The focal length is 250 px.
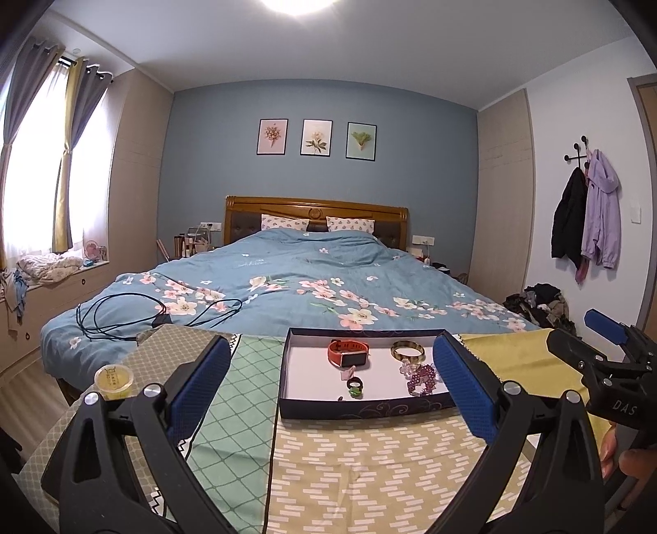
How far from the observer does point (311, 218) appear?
7.813 feet

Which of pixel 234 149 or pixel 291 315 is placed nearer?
pixel 291 315

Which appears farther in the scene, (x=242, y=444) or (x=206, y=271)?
(x=206, y=271)

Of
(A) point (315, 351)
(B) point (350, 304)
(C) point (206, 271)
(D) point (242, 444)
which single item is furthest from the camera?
(C) point (206, 271)

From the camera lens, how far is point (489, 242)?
2265mm

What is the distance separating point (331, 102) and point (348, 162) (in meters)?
0.711

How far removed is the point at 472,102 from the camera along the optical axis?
214.6 cm

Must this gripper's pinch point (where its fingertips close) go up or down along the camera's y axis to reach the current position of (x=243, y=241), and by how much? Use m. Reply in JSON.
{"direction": "up", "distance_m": 0.221}

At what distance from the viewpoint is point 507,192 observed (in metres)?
1.954

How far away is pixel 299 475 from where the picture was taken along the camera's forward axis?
6.74 inches

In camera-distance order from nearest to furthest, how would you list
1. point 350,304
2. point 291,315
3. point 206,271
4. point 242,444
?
1. point 242,444
2. point 291,315
3. point 350,304
4. point 206,271

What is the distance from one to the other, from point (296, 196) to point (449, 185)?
1.659 m

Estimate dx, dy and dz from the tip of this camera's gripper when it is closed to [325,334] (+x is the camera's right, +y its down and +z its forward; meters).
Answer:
(-0.009, 0.089, 0.302)

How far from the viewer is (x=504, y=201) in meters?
2.011

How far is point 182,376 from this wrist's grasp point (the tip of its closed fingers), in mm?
79

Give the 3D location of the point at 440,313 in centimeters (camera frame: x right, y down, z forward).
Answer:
(41.1, 18.3, 88.1)

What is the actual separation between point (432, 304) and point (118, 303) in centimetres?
120.5

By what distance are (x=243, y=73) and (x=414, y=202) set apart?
2.324m

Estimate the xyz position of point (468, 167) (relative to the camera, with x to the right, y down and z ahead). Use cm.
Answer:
(156.5, -110.2, 242.8)

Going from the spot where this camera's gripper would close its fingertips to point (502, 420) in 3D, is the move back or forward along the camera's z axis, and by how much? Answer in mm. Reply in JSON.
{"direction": "back", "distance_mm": 81}

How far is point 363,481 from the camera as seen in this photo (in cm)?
16.9

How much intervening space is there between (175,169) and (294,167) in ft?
4.617

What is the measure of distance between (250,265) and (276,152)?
5.430ft

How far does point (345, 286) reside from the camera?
1.067 meters

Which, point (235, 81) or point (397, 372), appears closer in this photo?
point (397, 372)

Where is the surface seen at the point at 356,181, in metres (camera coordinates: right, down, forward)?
(0.249, -0.830, 2.440)

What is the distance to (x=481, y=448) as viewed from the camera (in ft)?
0.623
